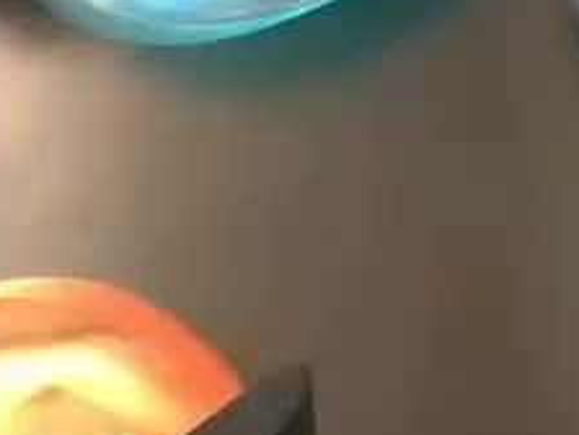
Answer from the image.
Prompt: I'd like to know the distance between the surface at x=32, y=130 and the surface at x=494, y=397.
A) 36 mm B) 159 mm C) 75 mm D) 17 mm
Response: B

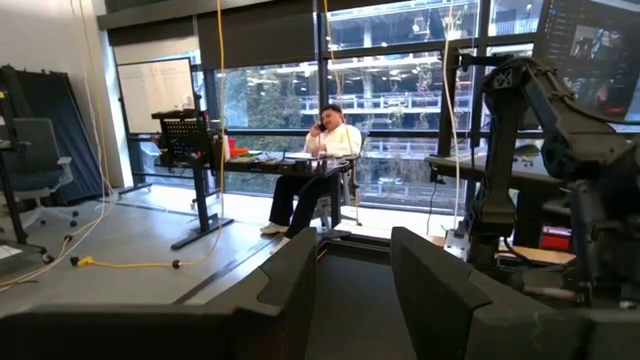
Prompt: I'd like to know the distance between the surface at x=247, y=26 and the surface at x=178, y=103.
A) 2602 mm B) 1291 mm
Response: B

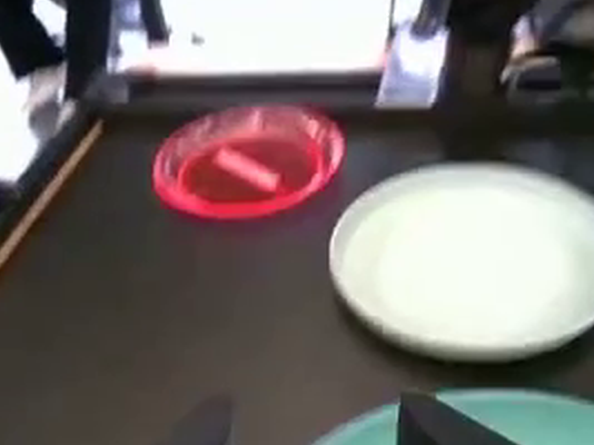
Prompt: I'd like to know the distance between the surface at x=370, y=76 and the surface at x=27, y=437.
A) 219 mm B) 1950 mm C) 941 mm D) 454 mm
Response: D

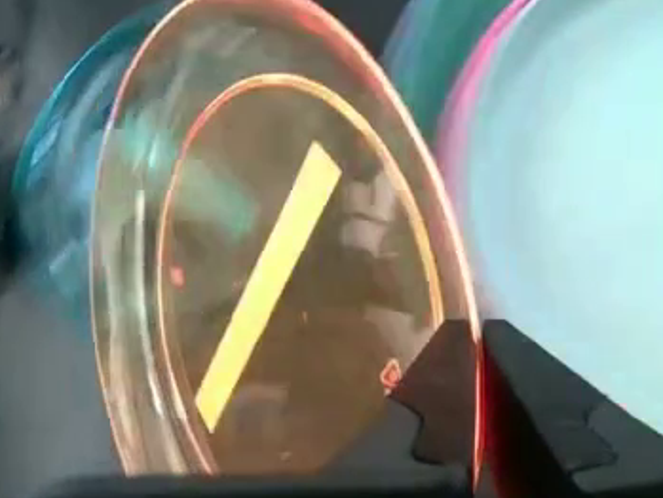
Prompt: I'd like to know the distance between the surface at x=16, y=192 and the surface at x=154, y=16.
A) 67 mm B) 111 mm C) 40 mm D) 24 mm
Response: B

